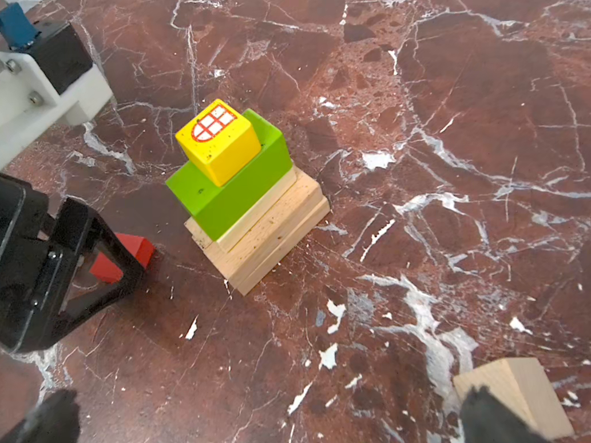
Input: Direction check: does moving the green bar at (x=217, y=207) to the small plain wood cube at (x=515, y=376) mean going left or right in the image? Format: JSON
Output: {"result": "right"}
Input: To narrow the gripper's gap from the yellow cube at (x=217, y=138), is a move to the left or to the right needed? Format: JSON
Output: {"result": "left"}
